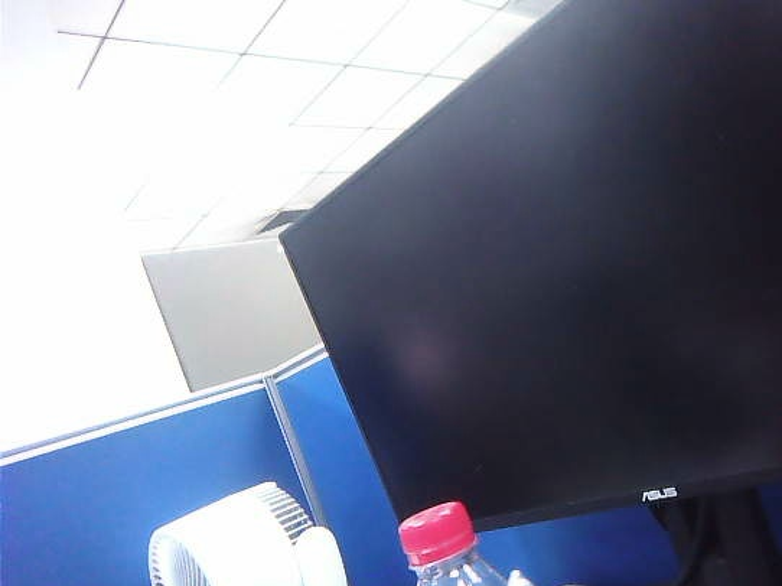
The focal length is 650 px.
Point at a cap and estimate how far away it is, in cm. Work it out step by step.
Position in the image: (435, 531)
Endpoints: (403, 547), (472, 522)
Size in the image = √((472 - 403)² + (547 - 522)²) = 73 px
Physical size ≈ 3.0 cm
Distance = focal length · physical size / size in the image = 650 · 3.0 / 73 = 26.7 cm
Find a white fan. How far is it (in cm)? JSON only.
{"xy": [231, 578], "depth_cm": 72.2}
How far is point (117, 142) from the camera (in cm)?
248.2
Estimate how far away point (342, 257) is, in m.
0.65
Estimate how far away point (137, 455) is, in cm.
86.0
